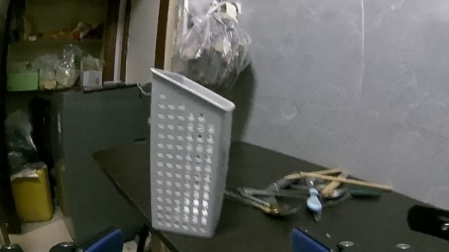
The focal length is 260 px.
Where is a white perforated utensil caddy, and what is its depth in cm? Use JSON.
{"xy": [189, 117], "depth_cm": 24.5}
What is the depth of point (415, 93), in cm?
40.0
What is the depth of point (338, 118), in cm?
57.1
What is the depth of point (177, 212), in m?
0.276
